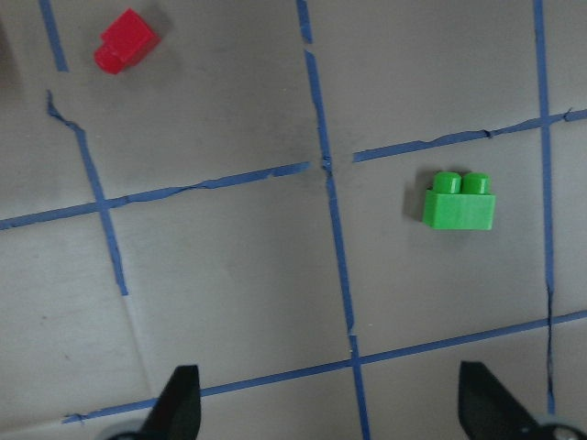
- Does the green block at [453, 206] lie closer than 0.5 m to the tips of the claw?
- yes
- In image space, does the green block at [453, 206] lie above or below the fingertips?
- above
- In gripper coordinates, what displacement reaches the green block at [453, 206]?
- right: 0.147 m; up: 0.041 m; forward: 0.278 m
